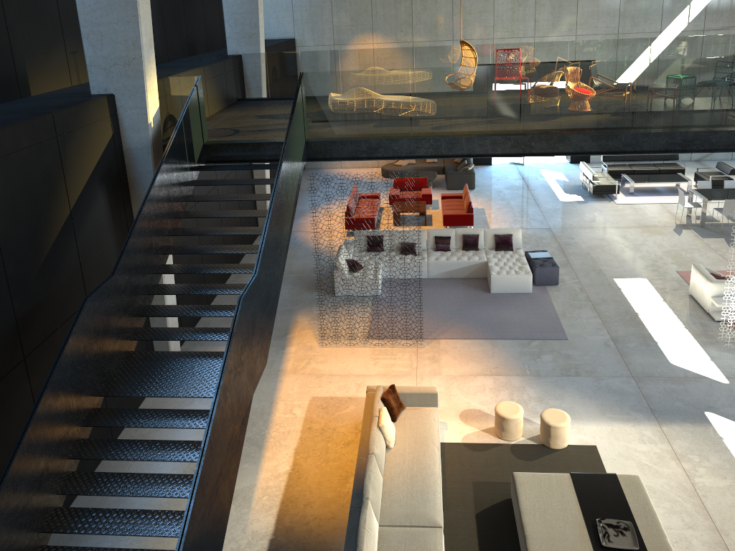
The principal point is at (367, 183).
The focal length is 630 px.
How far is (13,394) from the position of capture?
22.8 ft

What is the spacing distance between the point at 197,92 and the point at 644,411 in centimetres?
849

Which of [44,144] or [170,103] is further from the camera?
[170,103]

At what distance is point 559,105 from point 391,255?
501 centimetres

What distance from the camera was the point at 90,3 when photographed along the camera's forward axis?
354 inches

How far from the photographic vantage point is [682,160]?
74.0 ft

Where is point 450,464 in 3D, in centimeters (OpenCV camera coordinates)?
(111, 376, 842)

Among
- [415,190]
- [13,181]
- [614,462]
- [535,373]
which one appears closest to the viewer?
[13,181]

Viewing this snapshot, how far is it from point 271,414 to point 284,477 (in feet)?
4.61

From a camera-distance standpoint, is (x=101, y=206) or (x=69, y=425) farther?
(x=101, y=206)

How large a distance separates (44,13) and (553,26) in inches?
656

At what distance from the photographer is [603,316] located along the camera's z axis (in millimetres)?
12103

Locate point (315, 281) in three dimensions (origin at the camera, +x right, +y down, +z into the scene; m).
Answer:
(-1.17, 2.21, 14.18)

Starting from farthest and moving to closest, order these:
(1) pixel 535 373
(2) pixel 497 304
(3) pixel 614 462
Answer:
1. (2) pixel 497 304
2. (1) pixel 535 373
3. (3) pixel 614 462

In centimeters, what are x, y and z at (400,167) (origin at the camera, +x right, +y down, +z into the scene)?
(115, -57, 2226)

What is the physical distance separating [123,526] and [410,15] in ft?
61.6

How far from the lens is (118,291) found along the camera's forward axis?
7.57 meters

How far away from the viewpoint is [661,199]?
18544mm

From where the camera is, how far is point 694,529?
7.25 metres

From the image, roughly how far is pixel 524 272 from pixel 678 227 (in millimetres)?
5874

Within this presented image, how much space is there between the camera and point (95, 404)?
6999 mm

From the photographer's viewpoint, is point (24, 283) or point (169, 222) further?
point (169, 222)

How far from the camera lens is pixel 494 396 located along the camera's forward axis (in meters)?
9.83
